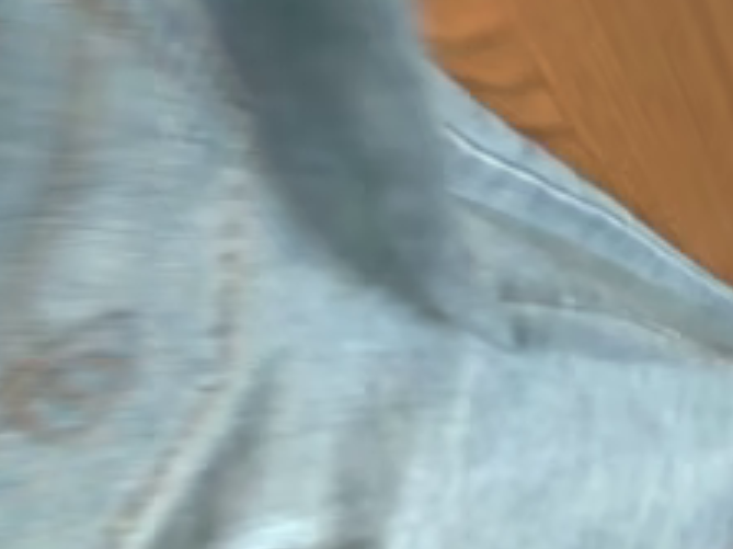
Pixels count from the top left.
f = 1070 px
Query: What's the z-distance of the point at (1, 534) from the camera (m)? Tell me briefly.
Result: The range from the camera to the point at (1, 534) is 0.213 m.
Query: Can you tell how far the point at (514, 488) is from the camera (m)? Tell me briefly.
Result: The point at (514, 488) appears at a camera distance of 0.425 m.
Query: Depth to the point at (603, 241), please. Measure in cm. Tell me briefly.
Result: From the lens, the point at (603, 241) is about 43.2 cm away.
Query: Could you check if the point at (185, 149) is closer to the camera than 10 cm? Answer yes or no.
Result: No.
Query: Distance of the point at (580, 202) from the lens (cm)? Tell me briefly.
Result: The range from the camera to the point at (580, 202) is 40.6 cm.
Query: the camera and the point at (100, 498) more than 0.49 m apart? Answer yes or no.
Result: No.
